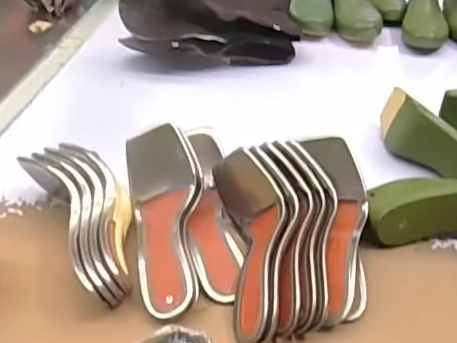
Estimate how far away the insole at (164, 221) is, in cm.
55.2
